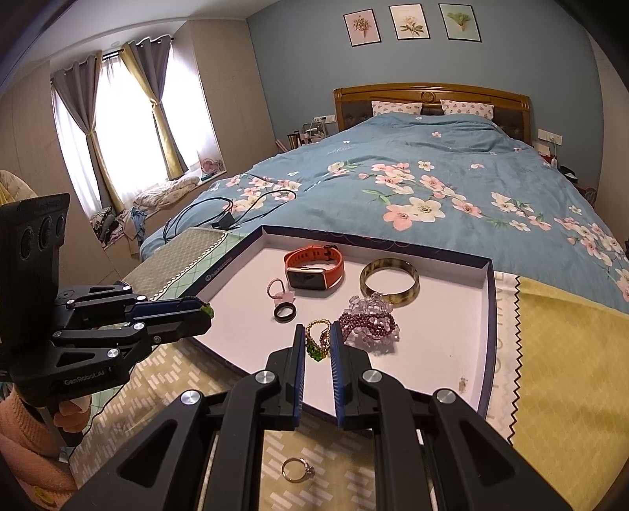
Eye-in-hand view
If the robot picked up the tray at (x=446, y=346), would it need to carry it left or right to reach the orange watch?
left
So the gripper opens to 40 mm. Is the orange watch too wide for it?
yes
